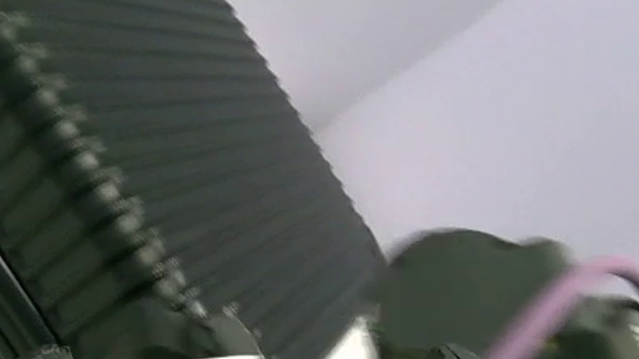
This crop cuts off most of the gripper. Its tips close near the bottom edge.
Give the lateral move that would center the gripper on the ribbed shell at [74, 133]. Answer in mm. In the left-right direction, the ribbed shell at [74, 133] is displaced from the claw by 93 mm to the left.
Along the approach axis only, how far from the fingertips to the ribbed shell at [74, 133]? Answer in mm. The approach-axis offset between the TCP and the ribbed shell at [74, 133] is 186 mm.
